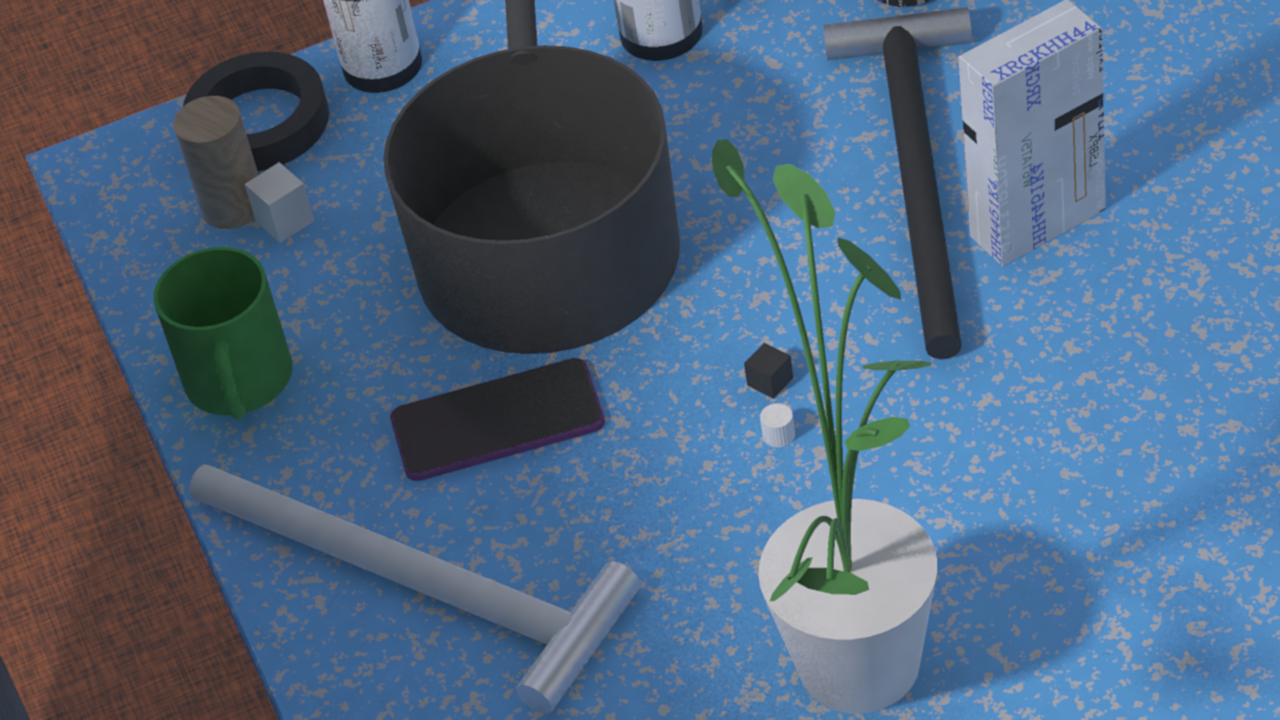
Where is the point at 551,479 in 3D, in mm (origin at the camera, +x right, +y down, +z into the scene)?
(-60, 81, 2095)

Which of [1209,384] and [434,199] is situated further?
[434,199]

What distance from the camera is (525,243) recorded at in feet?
6.85

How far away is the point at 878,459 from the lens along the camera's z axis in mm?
2071

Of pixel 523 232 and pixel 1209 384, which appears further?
pixel 523 232

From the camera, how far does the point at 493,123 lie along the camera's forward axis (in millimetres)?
2265

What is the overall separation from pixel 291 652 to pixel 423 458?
173 mm

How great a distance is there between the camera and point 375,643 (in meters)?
2.02

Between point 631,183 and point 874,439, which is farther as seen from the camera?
point 631,183

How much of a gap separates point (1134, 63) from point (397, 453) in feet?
2.07

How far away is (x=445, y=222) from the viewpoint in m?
2.27

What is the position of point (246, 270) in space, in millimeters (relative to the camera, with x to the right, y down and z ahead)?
(-277, -63, 2166)

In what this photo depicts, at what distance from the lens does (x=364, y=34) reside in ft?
7.67

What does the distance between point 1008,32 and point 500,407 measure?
433 mm

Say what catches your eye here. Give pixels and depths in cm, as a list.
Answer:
- hammer [442,581]: 201.6 cm
- box [1034,131]: 210.2 cm

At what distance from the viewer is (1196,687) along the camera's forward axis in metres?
1.91

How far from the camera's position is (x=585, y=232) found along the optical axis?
209.6 cm

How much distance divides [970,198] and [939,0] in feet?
0.86
